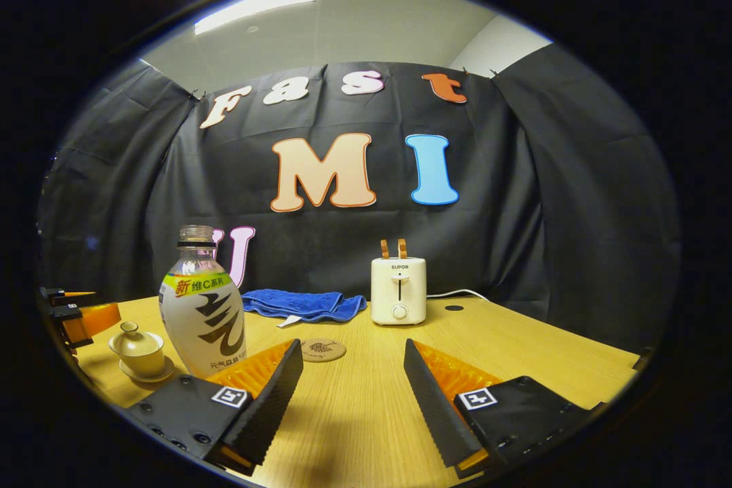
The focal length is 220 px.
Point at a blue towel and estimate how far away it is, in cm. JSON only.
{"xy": [318, 307], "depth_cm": 58.6}
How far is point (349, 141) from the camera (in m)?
0.724
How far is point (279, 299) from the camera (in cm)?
59.2
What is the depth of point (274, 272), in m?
0.759
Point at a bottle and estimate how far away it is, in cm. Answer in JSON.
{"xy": [200, 297], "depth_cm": 11.9}
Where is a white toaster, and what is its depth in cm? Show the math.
Pixel: (399, 280)
Edges: (371, 291), (425, 291)
Span in the image = 425 - 371 = 54 px
Physical span: about 12.1 cm
Distance from the camera = focal length * physical span / span in the image = 220 * 12.1 / 54 = 49.3 cm
